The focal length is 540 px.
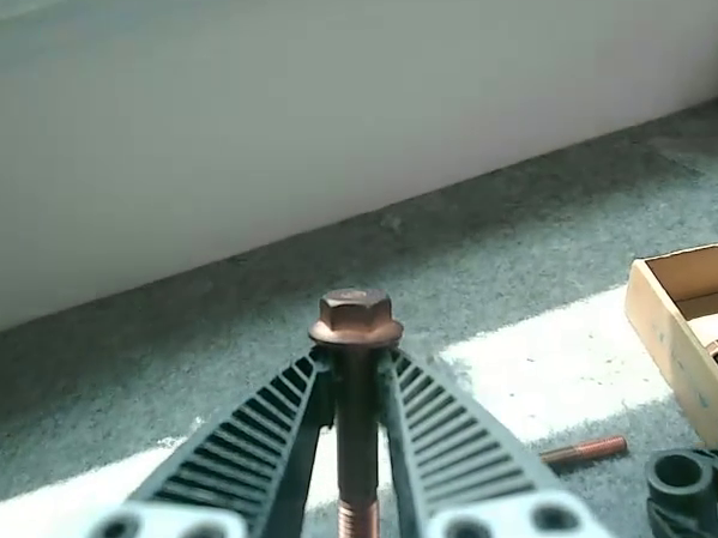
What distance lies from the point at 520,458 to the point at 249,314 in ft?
1.251

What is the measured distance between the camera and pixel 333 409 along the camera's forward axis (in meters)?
0.120

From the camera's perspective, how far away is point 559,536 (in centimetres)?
7.0

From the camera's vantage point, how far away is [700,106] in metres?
0.543

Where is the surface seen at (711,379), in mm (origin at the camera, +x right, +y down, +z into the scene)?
(184, 58, 281)

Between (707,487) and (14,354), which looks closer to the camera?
(707,487)

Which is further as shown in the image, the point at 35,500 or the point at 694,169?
the point at 694,169

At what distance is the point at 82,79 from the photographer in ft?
1.262

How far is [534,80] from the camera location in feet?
1.574

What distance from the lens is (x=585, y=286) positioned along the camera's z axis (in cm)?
40.2

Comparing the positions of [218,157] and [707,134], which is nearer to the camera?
[218,157]

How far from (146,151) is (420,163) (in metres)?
0.236

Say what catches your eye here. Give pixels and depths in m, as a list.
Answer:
- copper bolt (355,379): 0.121 m
- white wall (342,102): 0.446 m

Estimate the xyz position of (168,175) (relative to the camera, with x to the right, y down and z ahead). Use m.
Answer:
(-0.156, -0.077, 0.446)

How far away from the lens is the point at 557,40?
1.511ft

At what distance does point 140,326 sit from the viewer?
0.462m

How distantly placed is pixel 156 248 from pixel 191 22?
0.648 feet

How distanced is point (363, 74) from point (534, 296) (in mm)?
220
